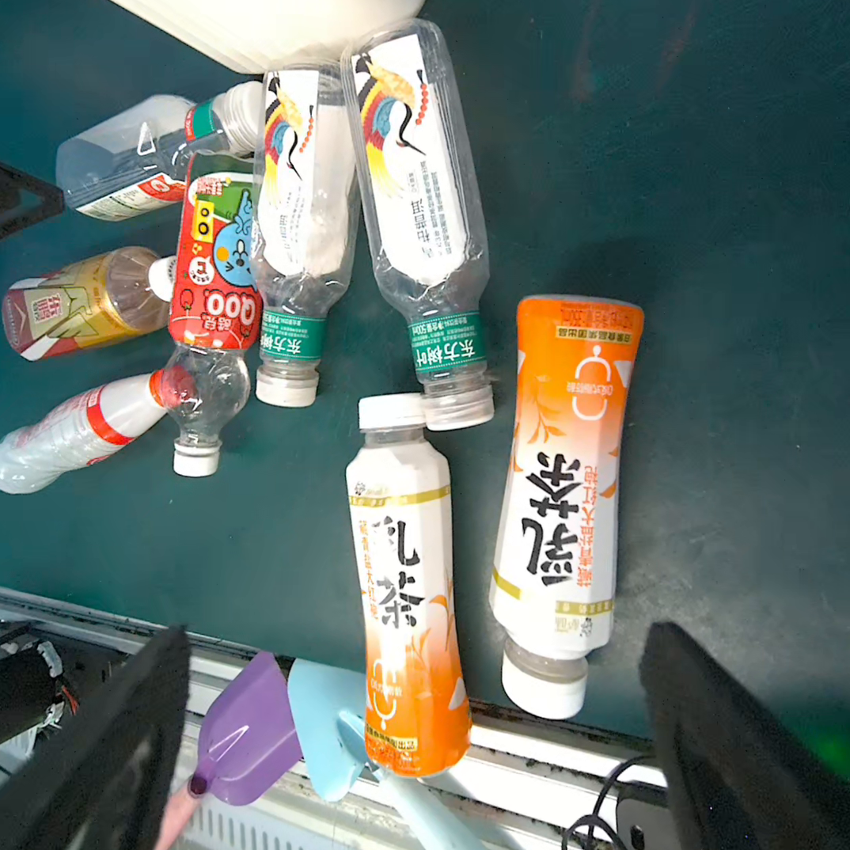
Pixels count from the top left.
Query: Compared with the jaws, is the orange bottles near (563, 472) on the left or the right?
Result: Right.
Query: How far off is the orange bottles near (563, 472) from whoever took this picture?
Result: 24.2 cm.
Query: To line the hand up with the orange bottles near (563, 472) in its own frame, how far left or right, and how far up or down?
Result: Right: 7.4 cm / down: 6.7 cm.
